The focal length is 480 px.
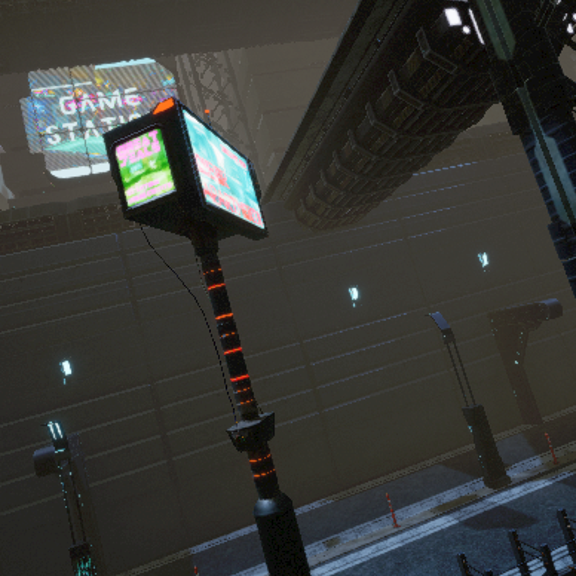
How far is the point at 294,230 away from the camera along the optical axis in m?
20.2

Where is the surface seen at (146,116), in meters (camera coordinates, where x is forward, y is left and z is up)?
(6.05, 1.86, 2.24)

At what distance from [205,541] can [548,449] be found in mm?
12638

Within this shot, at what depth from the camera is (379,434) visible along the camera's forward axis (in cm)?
1965

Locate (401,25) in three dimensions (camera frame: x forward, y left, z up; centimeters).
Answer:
(962, -232, 539)

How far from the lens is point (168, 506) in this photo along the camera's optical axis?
17.4 metres

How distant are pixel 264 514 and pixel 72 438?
11.9 metres

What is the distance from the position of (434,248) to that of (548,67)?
568 inches

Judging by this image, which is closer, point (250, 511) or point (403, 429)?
point (250, 511)

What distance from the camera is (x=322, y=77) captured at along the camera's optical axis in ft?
38.3

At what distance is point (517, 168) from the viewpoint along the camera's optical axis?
76.7 ft

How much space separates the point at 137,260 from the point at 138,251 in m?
0.47

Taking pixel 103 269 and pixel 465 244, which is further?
pixel 465 244

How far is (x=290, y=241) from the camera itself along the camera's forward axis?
20.2 meters

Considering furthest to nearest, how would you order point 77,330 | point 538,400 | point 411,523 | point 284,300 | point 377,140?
point 538,400
point 284,300
point 77,330
point 411,523
point 377,140

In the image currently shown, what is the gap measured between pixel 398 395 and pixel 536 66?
1470 centimetres

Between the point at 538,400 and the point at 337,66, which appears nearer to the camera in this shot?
the point at 337,66

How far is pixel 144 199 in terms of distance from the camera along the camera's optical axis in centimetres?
601

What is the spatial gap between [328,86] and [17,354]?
46.5 ft

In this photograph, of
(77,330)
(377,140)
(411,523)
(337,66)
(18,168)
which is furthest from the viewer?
(18,168)

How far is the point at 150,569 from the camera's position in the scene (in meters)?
16.2

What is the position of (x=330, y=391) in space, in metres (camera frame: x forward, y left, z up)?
(19.28, -1.66, -4.11)

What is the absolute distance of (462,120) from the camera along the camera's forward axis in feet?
39.0
